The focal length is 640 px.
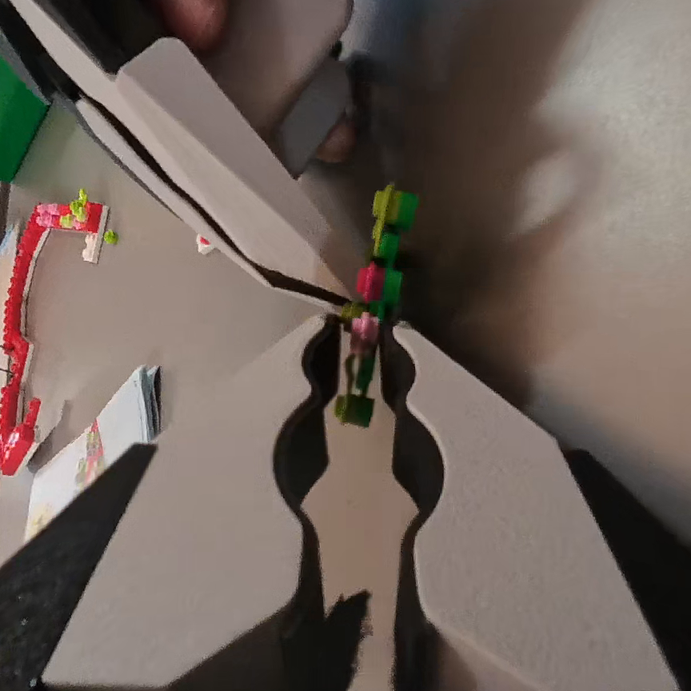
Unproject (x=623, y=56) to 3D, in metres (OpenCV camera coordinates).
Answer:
(0.054, -0.055, 0.128)

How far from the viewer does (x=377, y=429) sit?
16.0 centimetres

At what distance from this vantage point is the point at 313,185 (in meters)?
0.206

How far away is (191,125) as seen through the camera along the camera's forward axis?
5.15 inches

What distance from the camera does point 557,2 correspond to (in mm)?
143

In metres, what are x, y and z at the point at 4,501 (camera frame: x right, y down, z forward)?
(-0.231, 0.109, 0.434)

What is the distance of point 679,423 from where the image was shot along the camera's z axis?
0.341 ft

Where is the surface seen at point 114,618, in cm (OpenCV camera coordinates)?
(-2.5, 3.0, 6.9)

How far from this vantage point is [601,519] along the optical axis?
3.22 inches

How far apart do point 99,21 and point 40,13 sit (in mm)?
18

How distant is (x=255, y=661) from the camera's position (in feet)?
0.216

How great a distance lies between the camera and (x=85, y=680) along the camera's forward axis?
0.062 metres

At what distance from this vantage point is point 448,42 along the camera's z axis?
169mm
